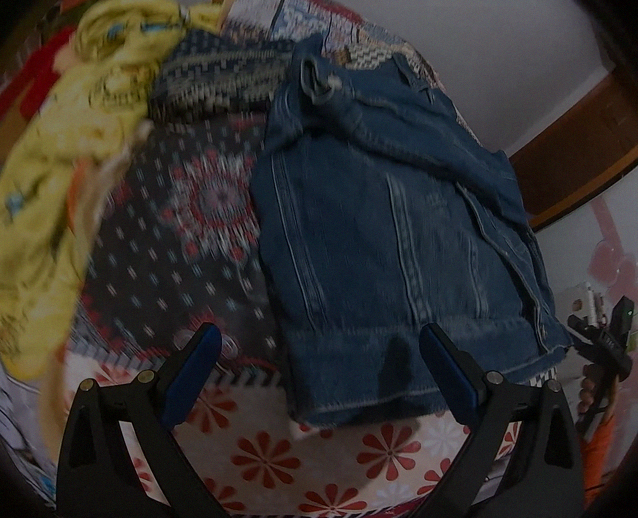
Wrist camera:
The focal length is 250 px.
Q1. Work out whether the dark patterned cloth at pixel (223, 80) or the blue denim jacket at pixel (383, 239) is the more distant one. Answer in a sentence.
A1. Looking at the dark patterned cloth at pixel (223, 80) and the blue denim jacket at pixel (383, 239), the one further back is the dark patterned cloth.

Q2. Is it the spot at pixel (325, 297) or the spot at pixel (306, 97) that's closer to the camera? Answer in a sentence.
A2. Weighing the spot at pixel (325, 297) against the spot at pixel (306, 97) for camera distance, the nearer is the spot at pixel (325, 297).

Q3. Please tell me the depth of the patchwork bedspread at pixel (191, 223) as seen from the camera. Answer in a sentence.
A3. The patchwork bedspread at pixel (191, 223) appears at a camera distance of 6.4in.

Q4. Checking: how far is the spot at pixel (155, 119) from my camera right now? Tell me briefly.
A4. The camera depth at the spot at pixel (155, 119) is 8.0in.

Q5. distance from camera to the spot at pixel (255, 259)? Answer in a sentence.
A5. The distance from the camera to the spot at pixel (255, 259) is 6.8in.

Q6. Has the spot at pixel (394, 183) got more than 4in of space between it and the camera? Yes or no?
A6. yes

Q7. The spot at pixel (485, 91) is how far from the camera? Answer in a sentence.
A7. From the lens, the spot at pixel (485, 91) is about 45.9in away.

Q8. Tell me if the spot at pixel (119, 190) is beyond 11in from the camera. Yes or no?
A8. no

